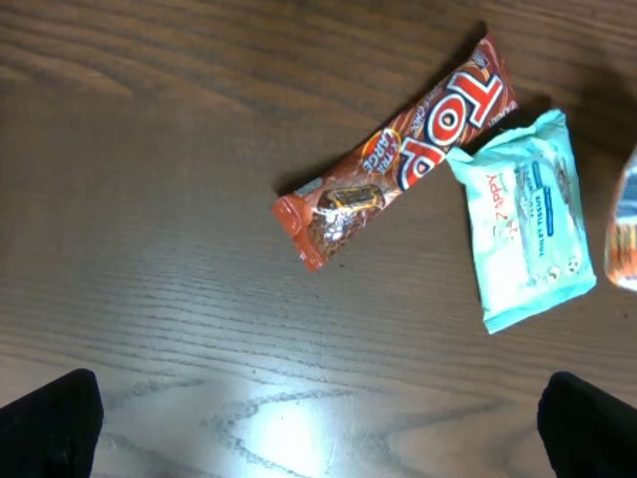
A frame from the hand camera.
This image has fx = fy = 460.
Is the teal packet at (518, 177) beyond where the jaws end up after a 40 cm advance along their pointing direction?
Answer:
Nope.
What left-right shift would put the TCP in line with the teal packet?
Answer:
Right: 12.1 cm.
